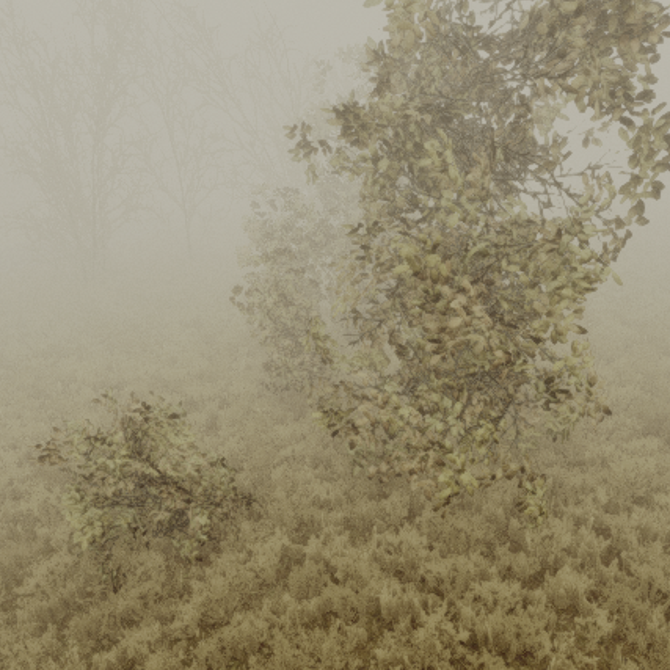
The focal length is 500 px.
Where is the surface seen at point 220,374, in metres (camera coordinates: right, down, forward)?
(-2.67, 0.97, 12.16)

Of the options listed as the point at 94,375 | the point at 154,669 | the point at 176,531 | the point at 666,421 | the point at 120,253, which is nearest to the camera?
the point at 154,669

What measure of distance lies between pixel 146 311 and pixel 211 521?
12560 millimetres

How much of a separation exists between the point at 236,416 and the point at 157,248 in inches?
903

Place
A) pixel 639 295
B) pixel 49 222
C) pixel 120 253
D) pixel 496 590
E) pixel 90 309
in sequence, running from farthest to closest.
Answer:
pixel 120 253 → pixel 49 222 → pixel 90 309 → pixel 639 295 → pixel 496 590

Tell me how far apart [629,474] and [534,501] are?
2.68 m

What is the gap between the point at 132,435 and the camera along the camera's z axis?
6.60 m

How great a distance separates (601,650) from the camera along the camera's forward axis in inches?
197

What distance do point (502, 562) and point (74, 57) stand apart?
24020 mm

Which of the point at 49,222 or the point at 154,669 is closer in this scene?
the point at 154,669

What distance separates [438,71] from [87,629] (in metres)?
7.06

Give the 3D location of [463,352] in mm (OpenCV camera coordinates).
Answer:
(1552, 219, 5877)

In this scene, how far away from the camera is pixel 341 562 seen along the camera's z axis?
6032 mm

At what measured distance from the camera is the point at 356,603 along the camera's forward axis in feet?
17.5

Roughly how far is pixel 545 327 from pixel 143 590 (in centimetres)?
534

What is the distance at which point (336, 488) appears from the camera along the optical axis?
752 centimetres

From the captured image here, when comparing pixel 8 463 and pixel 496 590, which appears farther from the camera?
pixel 8 463

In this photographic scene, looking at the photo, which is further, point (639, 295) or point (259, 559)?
point (639, 295)

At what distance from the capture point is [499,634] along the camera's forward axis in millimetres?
5051

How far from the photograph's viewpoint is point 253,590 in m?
6.24

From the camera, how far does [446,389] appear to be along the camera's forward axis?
232 inches

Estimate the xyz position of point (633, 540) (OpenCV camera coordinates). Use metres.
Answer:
(3.87, 2.67, 6.07)

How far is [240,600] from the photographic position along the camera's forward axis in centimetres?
598
